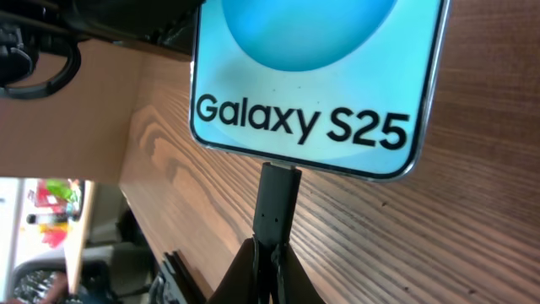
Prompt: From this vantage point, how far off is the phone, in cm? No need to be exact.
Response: 7

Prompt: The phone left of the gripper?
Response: no

